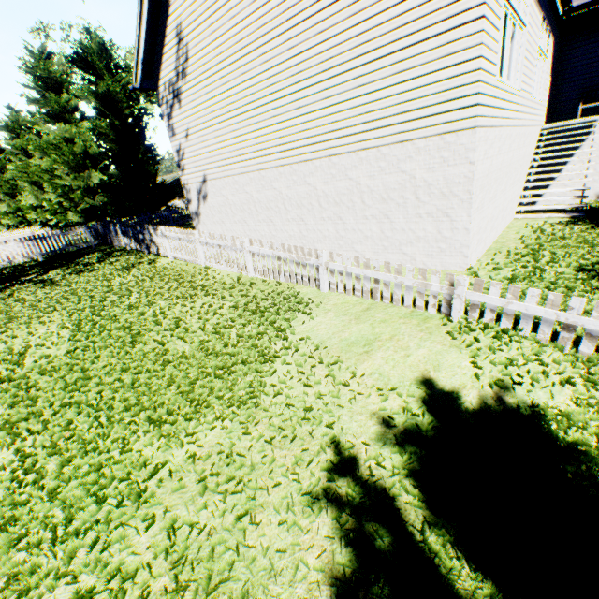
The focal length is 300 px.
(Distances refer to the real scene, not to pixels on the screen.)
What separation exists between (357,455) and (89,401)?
3530 millimetres

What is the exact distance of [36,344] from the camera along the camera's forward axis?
5.82 m

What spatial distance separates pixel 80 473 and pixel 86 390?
4.89ft

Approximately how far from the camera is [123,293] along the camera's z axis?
27.0 ft

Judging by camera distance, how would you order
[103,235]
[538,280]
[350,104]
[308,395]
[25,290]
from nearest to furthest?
[308,395]
[538,280]
[350,104]
[25,290]
[103,235]

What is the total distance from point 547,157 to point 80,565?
17.0 metres

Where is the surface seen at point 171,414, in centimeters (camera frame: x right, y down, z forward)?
(-151, 135, 354)

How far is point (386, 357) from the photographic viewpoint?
4031 millimetres

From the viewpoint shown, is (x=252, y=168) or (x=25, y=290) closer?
(x=252, y=168)

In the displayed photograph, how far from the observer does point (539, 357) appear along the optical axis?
3639 mm

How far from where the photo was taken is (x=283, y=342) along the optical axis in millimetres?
4691

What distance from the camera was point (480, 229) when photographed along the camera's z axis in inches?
258

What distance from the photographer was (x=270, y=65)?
729 centimetres

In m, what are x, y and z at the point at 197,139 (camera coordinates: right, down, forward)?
(-3.46, -5.39, 10.12)

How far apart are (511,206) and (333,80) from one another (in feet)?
22.0

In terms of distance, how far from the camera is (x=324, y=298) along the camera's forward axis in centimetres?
602

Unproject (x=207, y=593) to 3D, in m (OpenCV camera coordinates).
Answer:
(-0.61, 1.95, 1.99)

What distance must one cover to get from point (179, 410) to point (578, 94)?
18673mm

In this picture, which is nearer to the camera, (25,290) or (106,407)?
(106,407)

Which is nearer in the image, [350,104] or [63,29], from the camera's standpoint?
[350,104]

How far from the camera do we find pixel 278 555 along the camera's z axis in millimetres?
2191

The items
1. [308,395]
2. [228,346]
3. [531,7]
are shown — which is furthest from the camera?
[531,7]

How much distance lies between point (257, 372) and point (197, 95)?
939cm
